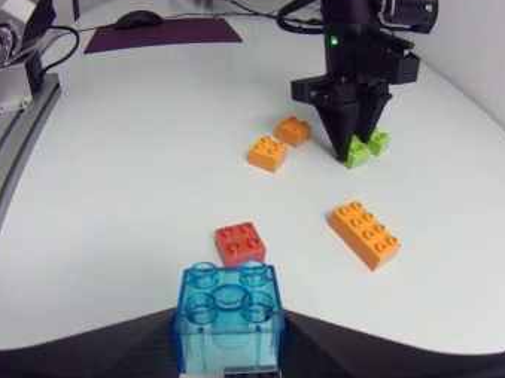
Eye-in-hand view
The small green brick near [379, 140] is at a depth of 38.9 centimeters.
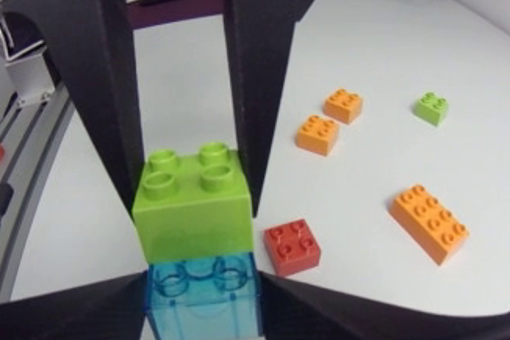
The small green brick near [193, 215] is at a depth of 9.4 centimeters.
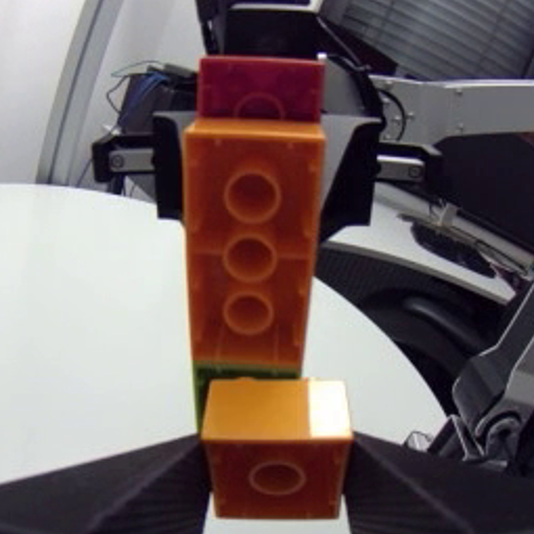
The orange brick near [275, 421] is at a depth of 9.5 centimeters.
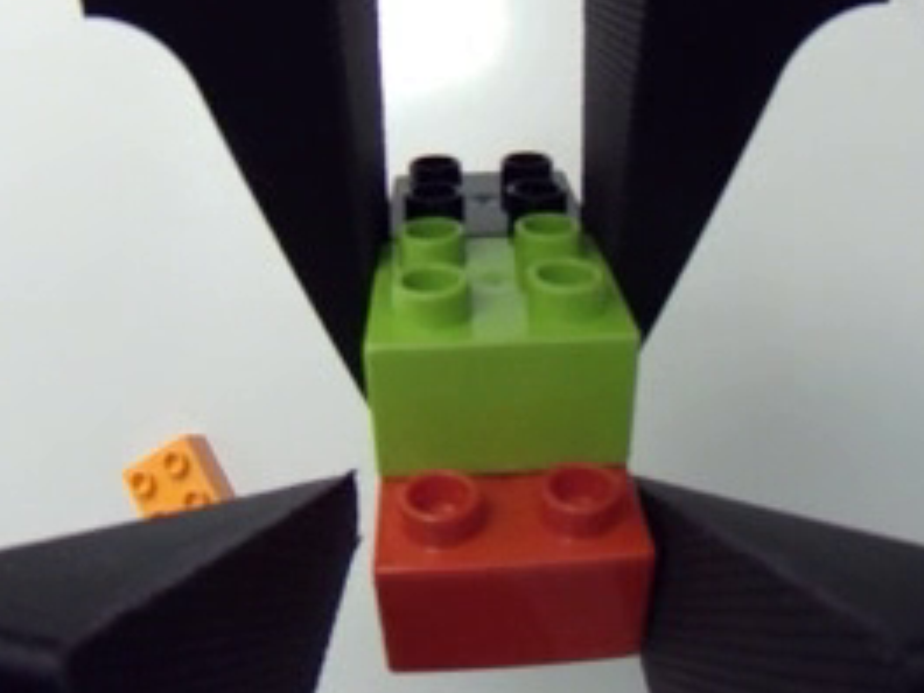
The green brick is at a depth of 9.1 centimeters.
